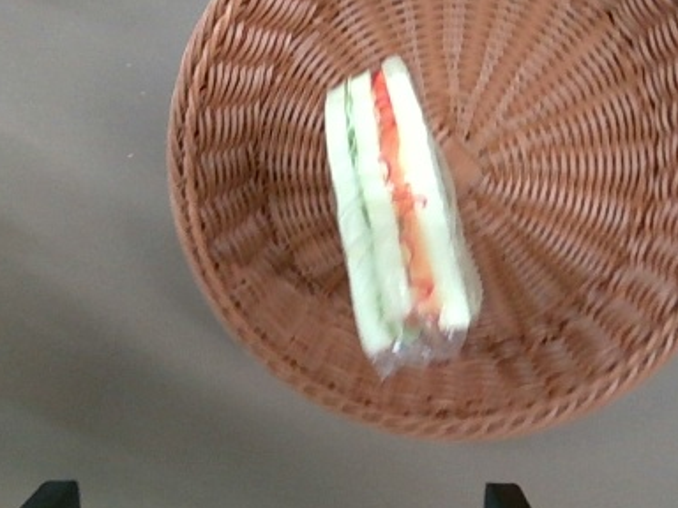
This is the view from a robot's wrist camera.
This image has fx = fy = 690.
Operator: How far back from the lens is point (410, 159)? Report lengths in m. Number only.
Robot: 0.321
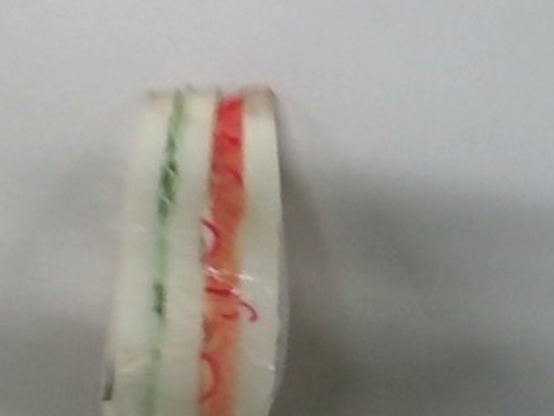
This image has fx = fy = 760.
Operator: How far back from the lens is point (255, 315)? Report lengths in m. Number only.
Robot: 0.213
